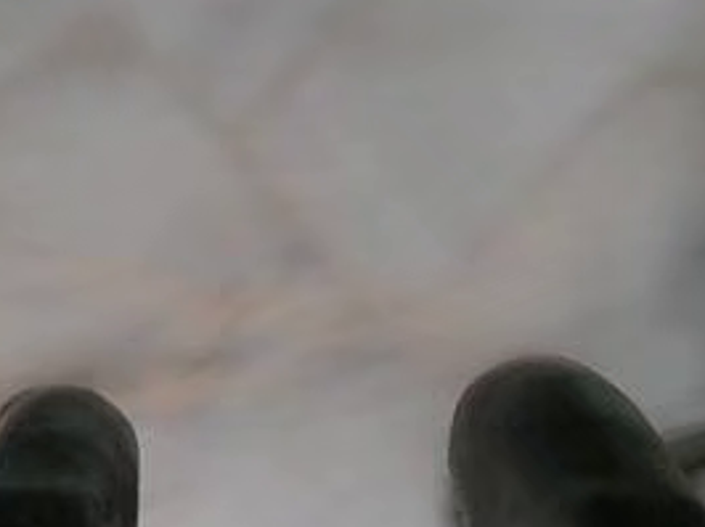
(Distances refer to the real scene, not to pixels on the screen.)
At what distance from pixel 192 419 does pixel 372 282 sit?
13.5 cm

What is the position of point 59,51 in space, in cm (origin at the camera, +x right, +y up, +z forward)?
(-17.3, 12.4, 63.7)

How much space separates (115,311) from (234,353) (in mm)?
75

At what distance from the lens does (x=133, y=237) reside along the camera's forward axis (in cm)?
63.7

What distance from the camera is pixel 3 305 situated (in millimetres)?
628

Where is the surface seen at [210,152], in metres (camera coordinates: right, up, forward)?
(-0.084, 0.065, 0.643)

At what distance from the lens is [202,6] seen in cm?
64.7

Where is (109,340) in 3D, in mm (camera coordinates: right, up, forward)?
(-145, -46, 633)

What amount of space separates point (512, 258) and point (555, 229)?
0.030 m

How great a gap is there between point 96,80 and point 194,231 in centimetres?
10.6

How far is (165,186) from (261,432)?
157 mm

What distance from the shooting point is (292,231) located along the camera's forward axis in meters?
0.646

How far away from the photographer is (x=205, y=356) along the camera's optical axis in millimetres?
638

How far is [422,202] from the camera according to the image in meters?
0.653

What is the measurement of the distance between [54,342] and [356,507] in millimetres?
206

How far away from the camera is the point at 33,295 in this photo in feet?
2.066

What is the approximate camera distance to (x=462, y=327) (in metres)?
0.653

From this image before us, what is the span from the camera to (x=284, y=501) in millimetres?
640
